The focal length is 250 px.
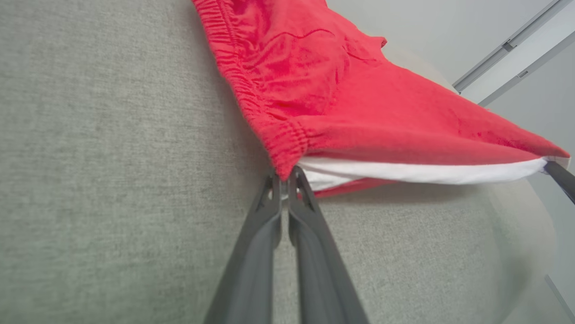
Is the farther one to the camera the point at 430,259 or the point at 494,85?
the point at 494,85

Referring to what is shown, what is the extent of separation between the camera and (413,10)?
773 mm

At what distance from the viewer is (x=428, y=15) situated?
0.795 meters

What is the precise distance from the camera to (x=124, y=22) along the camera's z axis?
15.4 centimetres

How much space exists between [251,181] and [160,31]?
120 mm

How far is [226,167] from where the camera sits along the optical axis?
0.455ft

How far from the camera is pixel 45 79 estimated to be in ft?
0.373

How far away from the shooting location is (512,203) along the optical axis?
0.321 meters

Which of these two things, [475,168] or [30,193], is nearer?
[30,193]

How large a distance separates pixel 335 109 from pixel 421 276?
0.135 metres

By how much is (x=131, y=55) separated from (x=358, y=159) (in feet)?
0.479

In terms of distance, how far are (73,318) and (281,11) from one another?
0.202 meters

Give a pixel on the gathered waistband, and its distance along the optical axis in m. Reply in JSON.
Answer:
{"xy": [230, 55], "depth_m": 0.156}

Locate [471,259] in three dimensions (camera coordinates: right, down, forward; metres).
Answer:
(0.160, 0.085, 0.213)

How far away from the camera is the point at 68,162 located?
0.103 metres

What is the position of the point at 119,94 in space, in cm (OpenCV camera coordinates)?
(-8.7, -3.5, 12.8)

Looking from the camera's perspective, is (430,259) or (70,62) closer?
(70,62)

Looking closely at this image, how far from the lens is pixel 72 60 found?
12.5 cm
